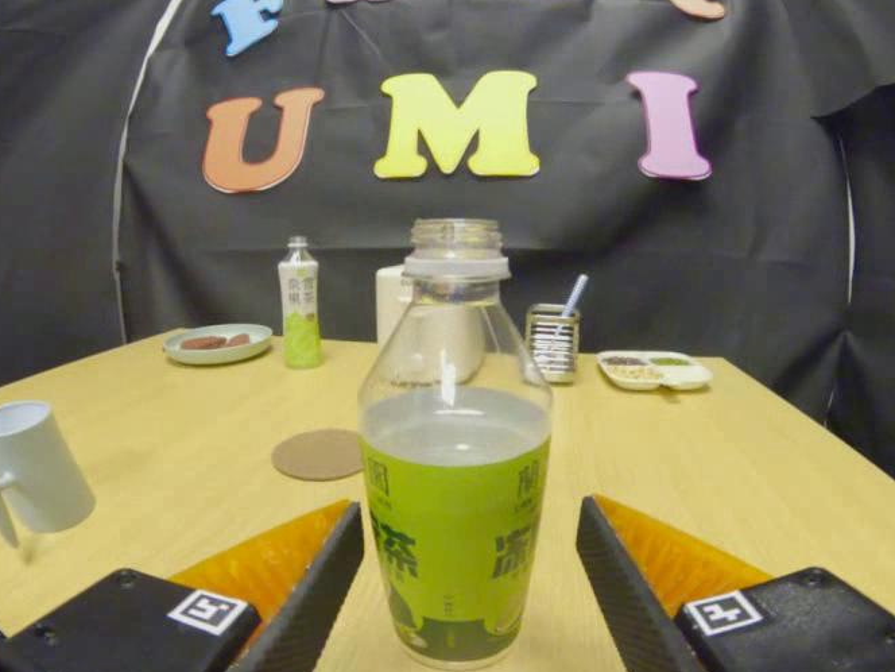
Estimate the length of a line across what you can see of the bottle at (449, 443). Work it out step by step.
Actual size ~ 4.9 cm
Edges: (363, 443), (547, 443)
Apparent size = 547 - 363 = 184 px
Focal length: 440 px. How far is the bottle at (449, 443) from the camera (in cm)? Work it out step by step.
Distance from the camera = focal length * actual size / apparent size = 440 * 4.9 / 184 = 11.7 cm
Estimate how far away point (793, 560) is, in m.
0.183
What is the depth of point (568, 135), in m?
0.744
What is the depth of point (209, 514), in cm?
23.3
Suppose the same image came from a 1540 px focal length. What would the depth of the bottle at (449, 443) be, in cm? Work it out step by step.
Distance from the camera = focal length * actual size / apparent size = 1540 * 4.9 / 184 = 41.0 cm
